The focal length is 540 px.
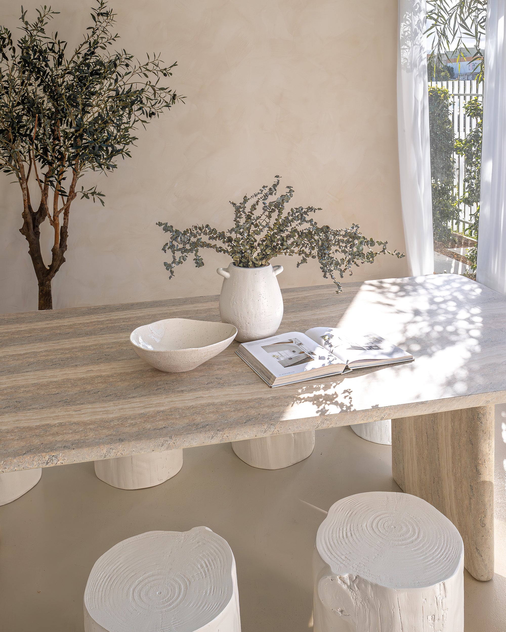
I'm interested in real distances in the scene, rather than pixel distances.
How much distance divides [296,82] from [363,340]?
253 cm

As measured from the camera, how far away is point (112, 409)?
1249mm

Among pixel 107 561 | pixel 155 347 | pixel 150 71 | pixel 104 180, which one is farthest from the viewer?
pixel 104 180

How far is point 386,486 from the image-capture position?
6.84 feet

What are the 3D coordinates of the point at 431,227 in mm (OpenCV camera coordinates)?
(1223, -605, 3701)

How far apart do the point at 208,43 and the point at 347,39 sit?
0.93m

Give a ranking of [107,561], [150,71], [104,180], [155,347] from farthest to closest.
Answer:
[104,180] > [150,71] > [155,347] > [107,561]

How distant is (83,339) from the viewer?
1688mm

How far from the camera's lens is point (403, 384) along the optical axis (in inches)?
52.4

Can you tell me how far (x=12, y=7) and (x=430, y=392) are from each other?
10.6 ft

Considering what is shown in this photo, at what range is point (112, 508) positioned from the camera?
6.65 ft

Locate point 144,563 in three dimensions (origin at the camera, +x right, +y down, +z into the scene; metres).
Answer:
(-0.25, 0.56, 1.22)

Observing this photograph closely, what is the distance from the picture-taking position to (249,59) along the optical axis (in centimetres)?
343

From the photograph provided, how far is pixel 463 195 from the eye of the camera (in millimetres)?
3461

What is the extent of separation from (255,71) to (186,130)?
581 mm

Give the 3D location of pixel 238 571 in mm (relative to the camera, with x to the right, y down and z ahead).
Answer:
(-45, 814, 1716)

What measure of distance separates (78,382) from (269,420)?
0.53 meters

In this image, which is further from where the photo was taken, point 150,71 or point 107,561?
point 150,71

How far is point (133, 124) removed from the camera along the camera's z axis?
333 cm

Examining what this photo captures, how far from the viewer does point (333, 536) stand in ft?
4.27

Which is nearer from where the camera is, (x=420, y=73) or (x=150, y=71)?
(x=150, y=71)

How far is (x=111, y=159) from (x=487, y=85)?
2.18 m

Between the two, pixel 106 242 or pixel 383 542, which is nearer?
pixel 383 542
